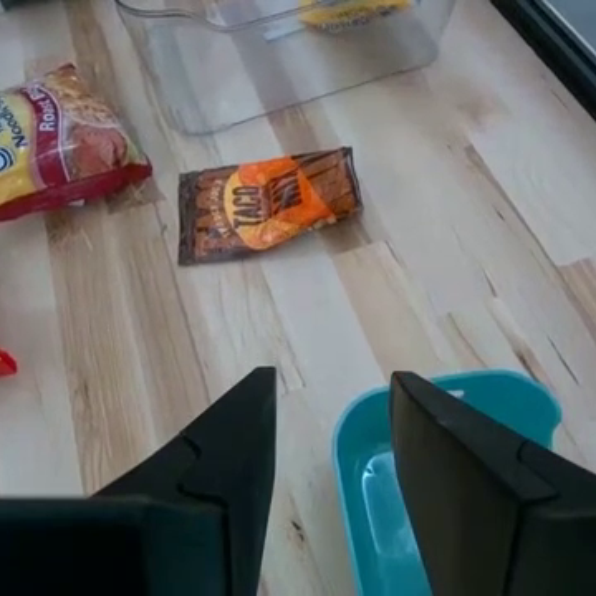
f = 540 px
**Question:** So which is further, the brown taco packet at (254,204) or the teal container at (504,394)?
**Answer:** That would be the brown taco packet.

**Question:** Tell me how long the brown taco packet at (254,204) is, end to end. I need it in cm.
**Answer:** Roughly 12.1 centimetres.

